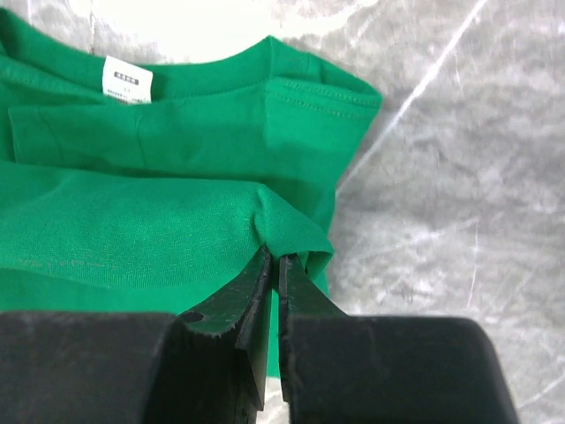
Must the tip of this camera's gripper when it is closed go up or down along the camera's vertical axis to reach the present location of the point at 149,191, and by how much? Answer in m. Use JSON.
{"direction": "up", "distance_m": 0.027}

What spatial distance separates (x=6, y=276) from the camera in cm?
22.6

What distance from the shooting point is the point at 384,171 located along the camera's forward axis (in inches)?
8.48

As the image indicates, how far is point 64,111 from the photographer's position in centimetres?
20.1

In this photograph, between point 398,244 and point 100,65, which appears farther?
point 398,244

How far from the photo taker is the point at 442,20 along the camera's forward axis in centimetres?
18.5

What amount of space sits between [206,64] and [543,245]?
9.48 inches

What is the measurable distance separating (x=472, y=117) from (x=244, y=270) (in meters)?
0.168

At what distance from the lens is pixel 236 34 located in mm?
193

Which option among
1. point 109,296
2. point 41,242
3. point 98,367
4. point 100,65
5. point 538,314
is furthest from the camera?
point 538,314

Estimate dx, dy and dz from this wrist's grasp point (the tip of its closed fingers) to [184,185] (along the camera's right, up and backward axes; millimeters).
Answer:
(-41, 29, -5)

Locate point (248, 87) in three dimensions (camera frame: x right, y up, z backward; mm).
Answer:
(-23, 68, -193)

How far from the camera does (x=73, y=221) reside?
146 mm

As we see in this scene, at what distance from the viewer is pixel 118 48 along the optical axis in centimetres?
19.9

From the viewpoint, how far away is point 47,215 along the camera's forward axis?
148 mm

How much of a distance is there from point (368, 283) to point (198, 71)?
17.5 cm

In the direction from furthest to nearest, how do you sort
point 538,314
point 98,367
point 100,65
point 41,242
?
point 538,314 → point 100,65 → point 41,242 → point 98,367

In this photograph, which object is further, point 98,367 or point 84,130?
point 84,130

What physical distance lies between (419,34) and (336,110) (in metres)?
0.064

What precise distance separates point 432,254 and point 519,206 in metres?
0.061

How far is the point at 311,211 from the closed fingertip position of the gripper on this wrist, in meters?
0.057

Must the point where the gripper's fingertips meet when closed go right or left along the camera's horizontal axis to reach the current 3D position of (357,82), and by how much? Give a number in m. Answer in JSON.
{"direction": "right", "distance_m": 0.043}

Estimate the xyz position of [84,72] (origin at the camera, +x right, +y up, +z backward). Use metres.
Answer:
(-0.119, 0.079, -0.198)

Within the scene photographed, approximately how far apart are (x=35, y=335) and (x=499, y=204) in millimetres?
243

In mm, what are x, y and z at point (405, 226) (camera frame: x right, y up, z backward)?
(76, -11, -227)

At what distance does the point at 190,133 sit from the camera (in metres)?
0.202

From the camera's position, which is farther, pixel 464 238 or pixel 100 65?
pixel 464 238
